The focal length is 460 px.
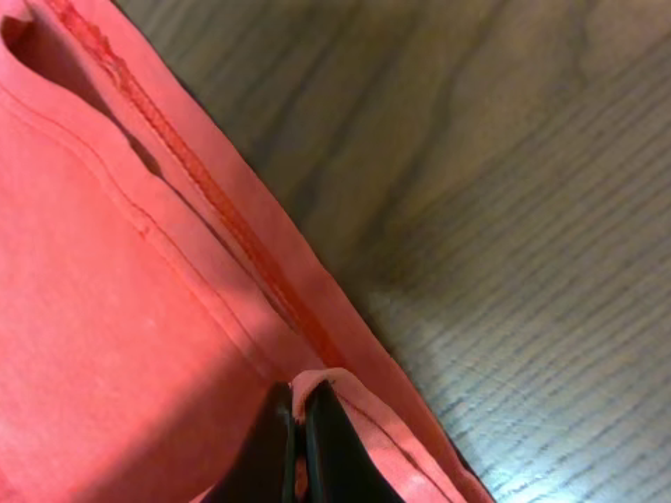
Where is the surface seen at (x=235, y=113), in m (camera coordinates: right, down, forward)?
(-0.032, -0.044, 0.142)

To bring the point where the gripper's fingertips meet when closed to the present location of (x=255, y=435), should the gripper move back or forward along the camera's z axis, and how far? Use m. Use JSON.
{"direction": "back", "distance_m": 0.025}

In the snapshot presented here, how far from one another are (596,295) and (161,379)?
0.135m

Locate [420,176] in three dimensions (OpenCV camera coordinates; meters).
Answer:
(0.024, -0.022, 0.135)

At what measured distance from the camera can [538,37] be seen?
0.423 feet

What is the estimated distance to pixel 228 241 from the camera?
0.144 m

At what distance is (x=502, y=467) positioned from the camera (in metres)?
0.135

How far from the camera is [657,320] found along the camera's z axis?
0.128m

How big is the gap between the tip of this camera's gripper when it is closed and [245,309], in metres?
0.054

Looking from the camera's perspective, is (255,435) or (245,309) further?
(245,309)

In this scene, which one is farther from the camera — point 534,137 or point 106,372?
point 106,372

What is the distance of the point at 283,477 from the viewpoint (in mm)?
60

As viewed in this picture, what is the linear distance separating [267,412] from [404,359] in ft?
0.228

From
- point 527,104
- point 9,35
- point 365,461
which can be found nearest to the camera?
point 365,461

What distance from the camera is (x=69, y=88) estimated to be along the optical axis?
0.151 m

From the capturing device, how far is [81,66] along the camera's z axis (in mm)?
150

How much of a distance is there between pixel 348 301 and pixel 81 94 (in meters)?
0.116

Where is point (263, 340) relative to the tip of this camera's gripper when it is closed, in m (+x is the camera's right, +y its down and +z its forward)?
(-0.014, -0.006, 0.047)

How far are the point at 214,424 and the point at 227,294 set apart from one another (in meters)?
0.044

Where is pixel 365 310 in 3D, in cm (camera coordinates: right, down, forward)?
(0.9, 1.8, 13.9)

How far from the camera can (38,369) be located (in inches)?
6.16

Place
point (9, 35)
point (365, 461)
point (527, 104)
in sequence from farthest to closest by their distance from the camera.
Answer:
1. point (9, 35)
2. point (527, 104)
3. point (365, 461)

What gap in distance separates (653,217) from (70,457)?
0.201 metres

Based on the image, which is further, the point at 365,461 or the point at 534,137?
the point at 534,137

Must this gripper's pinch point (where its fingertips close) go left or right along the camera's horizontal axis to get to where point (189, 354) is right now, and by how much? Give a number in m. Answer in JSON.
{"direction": "left", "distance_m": 0.040}

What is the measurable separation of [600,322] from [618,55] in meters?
0.072

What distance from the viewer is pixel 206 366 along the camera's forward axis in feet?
0.481
